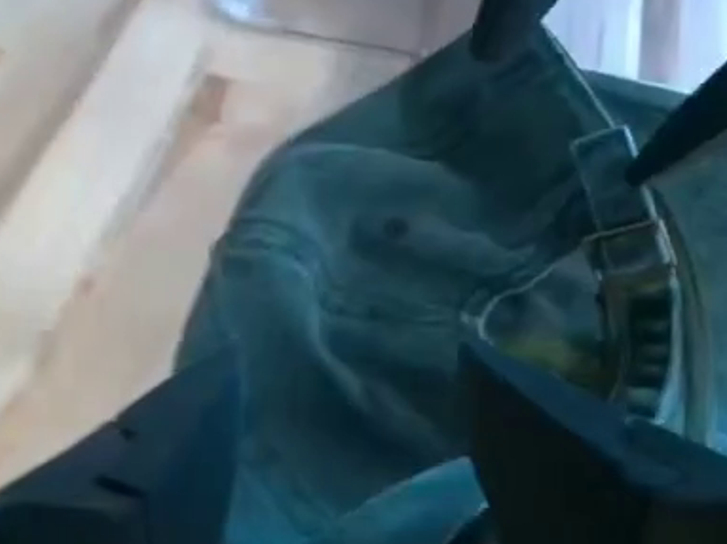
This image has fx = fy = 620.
Operator: Depth of the surface at [422, 453] from the viewer? I need it in millimeters. Roughly is fine. Answer in a sentence.
Robot: It's about 169 millimetres away.
Operator: depth from camera for the surface at [344, 253]
I need it in millimeters. Roughly is fine. Tell me briefly.
Robot: Estimated at 198 millimetres.
Operator: I'm wondering how far the surface at [329, 165] is from the surface at [327, 27]. I need it in millimeters. Roughly is fine. Tell me briefly.
Robot: roughly 97 millimetres
Operator: Is the surface at [329, 165] at less than 90 millimetres from the camera? Yes or no?
Robot: no
Operator: Tell me the distance from the camera to the surface at [509, 74]. I need it in millimeters. Roughly is fine. Answer in a sentence.
Robot: The surface at [509, 74] sits about 198 millimetres away.
Operator: distance from camera to the surface at [37, 359]? I need it in millimeters. Roughly is fine. Answer in a sentence.
Robot: I'd say 190 millimetres.
